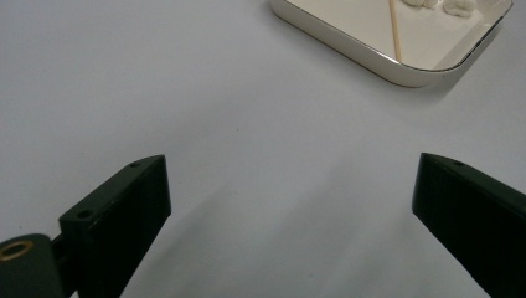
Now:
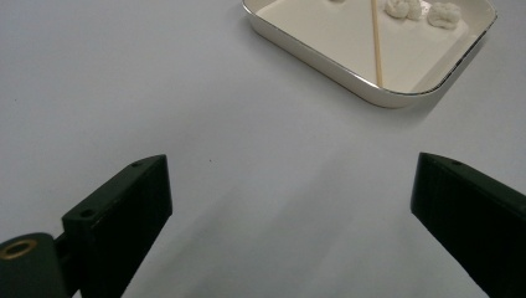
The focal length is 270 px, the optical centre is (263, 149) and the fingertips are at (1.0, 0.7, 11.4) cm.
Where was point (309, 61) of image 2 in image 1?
[331, 41]
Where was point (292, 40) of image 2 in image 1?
[314, 20]
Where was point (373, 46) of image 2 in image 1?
[392, 30]
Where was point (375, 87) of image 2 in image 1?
[397, 63]
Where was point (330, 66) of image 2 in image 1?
[352, 44]
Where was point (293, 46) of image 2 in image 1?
[315, 26]
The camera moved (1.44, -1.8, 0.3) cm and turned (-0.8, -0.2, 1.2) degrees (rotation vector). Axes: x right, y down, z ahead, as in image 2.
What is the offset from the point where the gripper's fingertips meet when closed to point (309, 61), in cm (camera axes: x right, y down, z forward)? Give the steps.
Match in image 1: (331, 41)
Lens distortion: small
With the camera's turn undone = (331, 41) rotated by (0.8, 0.2, -1.2) degrees = (330, 35)
Shift in y = 35 − 61 = -26 px
Pixels from centre = 35 − 149 = -114 px
Depth = (focal length × move down − pixels from centre × move ahead) / shift = (270 × (-1.8) − (-114) × 0.3) / (-26) = (-486 − (-34.2)) / (-26) = -451.8 / (-26) = 17.4 cm
Right of the camera = (x − centre x) × depth / focal length = (309 − 263) × 17.4 / 270 = 3.0 cm
Down from the camera = (y − centre y) × depth / focal length = (61 − 149) × 17.4 / 270 = -5.7 cm
From the fingertips = (right, down, depth) − fingertips = (3.0, -5.7, 17.4) − (1.0, 0.7, 11.4) = (2.0, -6.4, 6.0) cm
Between the fingers? no
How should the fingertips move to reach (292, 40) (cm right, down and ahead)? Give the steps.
Match in image 1: (314, 20)
Lens distortion: small
With the camera's turn undone = (314, 20) rotated by (0.8, 0.2, -1.2) degrees = (313, 14)
Shift in y = 14 − 40 = -26 px
Pixels from centre = 14 − 149 = -135 px
Depth = (focal length × move down − pixels from centre × move ahead) / shift = (270 × (-1.8) − (-135) × 0.3) / (-26) = (-486 − (-40.5)) / (-26) = -445.5 / (-26) = 17.1 cm
Right of the camera = (x − centre x) × depth / focal length = (292 − 263) × 17.1 / 270 = 1.8 cm
Down from the camera = (y − centre y) × depth / focal length = (40 − 149) × 17.1 / 270 = -6.9 cm
From the fingertips = (right, down, depth) − fingertips = (1.8, -6.9, 17.1) − (1.0, 0.7, 11.4) = (0.8, -7.6, 5.7) cm
Between the fingers? no
